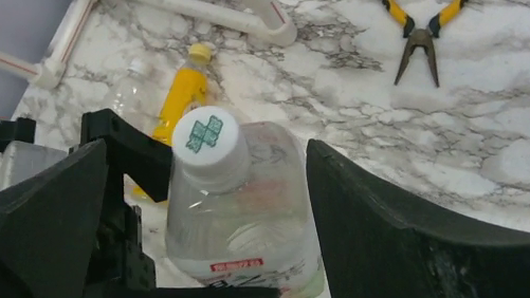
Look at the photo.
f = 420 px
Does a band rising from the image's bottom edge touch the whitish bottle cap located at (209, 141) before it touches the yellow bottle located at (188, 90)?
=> yes
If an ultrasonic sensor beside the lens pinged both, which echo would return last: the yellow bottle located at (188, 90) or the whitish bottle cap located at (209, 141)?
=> the yellow bottle
